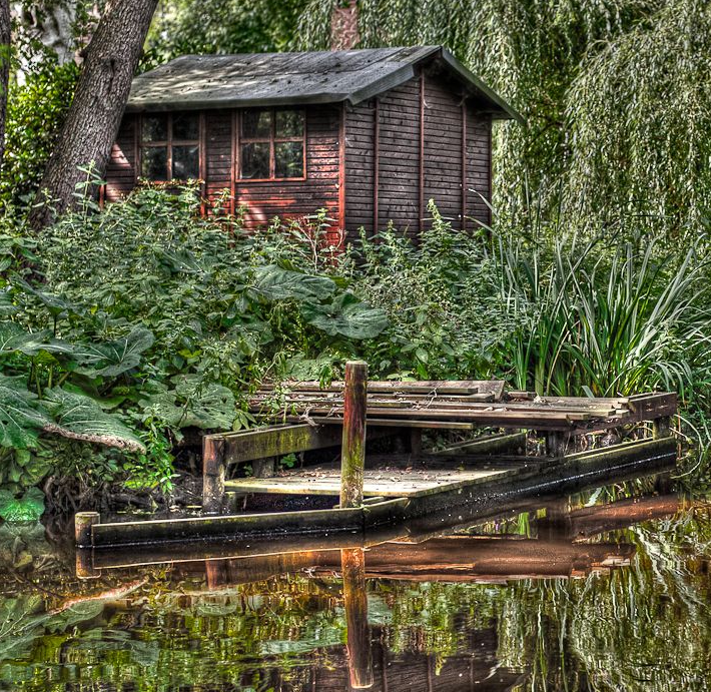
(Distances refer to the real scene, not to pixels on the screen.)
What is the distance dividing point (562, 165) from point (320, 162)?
356 cm

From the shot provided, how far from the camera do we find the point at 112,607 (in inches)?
268

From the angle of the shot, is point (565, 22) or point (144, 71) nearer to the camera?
point (565, 22)

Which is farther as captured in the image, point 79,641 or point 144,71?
point 144,71

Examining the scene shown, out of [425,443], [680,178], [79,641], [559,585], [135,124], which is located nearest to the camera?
[79,641]

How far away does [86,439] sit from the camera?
910 centimetres

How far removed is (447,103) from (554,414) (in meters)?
12.0

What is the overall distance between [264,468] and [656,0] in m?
12.5

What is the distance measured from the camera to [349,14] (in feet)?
75.6

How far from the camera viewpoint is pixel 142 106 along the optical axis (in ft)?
64.9

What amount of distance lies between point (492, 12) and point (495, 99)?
4.23 feet

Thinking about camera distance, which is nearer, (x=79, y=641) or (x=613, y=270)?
(x=79, y=641)

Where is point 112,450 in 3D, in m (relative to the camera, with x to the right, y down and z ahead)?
(-1.74, 0.75, 9.72)

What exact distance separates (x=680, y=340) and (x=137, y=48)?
6903 mm

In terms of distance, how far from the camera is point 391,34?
2286 cm

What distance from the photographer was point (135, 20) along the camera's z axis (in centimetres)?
1532

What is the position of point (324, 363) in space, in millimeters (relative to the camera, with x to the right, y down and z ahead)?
(-244, 136, 10848)

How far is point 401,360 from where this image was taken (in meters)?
11.9

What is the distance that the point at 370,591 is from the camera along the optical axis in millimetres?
7113

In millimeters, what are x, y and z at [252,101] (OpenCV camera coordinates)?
(-1435, -3415, 19030)

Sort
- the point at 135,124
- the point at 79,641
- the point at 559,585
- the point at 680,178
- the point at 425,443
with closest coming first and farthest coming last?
the point at 79,641 < the point at 559,585 < the point at 425,443 < the point at 680,178 < the point at 135,124

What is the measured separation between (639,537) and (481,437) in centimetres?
370

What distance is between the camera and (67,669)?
5.60 metres
